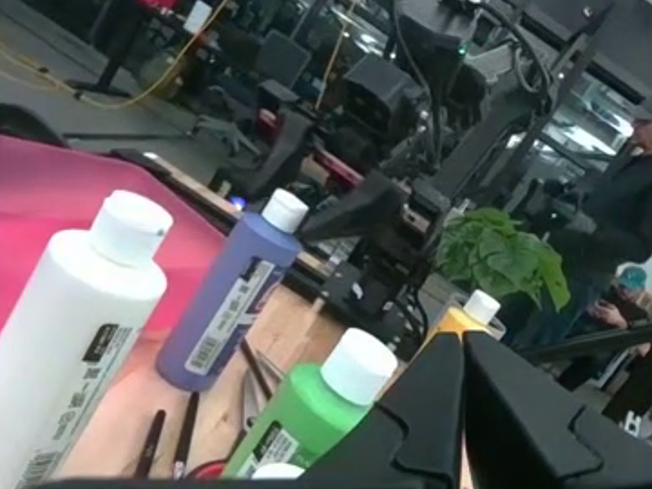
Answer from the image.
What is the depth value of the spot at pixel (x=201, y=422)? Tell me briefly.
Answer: 17.2 inches or so.
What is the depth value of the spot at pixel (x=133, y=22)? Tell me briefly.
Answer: 172.3 inches or so.
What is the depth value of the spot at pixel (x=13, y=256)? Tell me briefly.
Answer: 19.7 inches or so.
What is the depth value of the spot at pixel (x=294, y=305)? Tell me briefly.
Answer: 28.8 inches or so.
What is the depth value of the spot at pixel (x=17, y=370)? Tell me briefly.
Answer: 10.1 inches or so.
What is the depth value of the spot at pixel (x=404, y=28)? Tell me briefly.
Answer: 18.2 inches or so.
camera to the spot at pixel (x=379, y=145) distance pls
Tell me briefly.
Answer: Roughly 18.7 inches.
